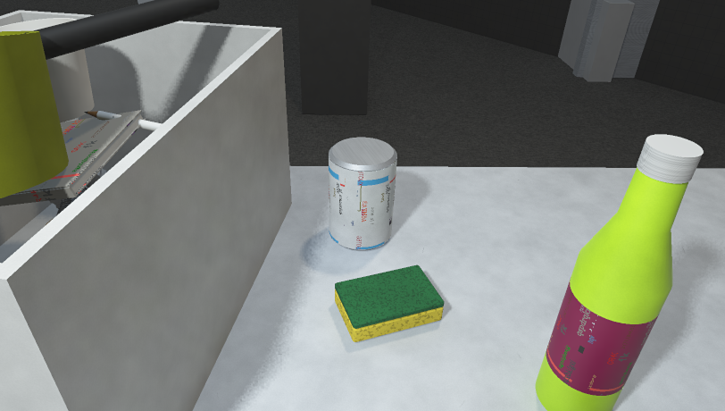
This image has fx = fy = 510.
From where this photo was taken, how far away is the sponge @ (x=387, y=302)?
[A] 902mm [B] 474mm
[B]
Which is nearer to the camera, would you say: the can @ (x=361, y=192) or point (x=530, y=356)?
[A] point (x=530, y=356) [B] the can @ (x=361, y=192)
[A]
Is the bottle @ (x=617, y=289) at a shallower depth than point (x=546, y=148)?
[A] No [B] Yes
[B]
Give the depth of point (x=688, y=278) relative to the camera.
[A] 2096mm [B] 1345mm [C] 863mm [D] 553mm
[D]
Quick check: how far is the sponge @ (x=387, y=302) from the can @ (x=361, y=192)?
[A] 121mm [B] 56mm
[A]
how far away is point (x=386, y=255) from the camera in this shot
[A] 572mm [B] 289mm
[A]
